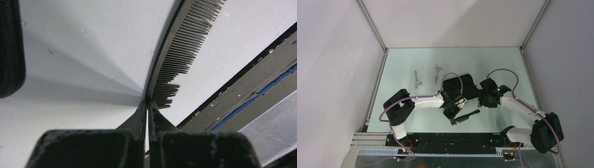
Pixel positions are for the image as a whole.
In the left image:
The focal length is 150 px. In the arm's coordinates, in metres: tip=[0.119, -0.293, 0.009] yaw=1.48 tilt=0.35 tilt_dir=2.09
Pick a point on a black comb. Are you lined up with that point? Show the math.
Black comb: pixel (183, 42)
Where the gripper would land: (147, 102)
Error right in the picture ≈ 0.030 m
Error up in the picture ≈ 0.059 m
Picture right, in the arm's axes = (cos(yaw), sin(yaw)) = (cos(1.48), sin(1.48)) = (0.091, 0.996)
Picture up, in the arm's axes = (-sin(yaw), cos(yaw)) = (-0.996, 0.091)
Move = error right · picture right + error up · picture up = 0.030 · (0.091, 0.996) + 0.059 · (-0.996, 0.091) = (-0.056, 0.035) m
Target = tip + move = (0.119, -0.293) + (-0.056, 0.035) = (0.063, -0.258) m
Length of the move = √((-0.056)² + 0.035²) = 0.066 m
Lined up (within 0.02 m)? 0.066 ≥ 0.02, so no
